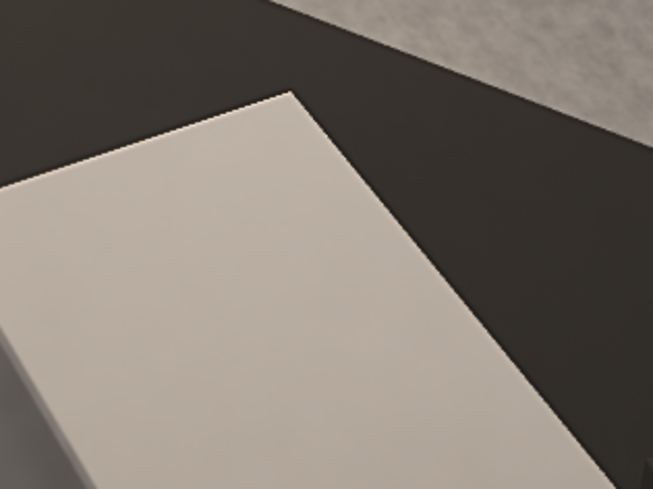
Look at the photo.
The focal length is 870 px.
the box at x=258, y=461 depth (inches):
4
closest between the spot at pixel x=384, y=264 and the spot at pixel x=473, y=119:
spot at pixel x=384, y=264
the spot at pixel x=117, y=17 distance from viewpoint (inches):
10
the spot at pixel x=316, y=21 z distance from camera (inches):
12
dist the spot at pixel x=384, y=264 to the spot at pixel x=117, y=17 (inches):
7
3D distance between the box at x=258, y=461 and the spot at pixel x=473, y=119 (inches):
8
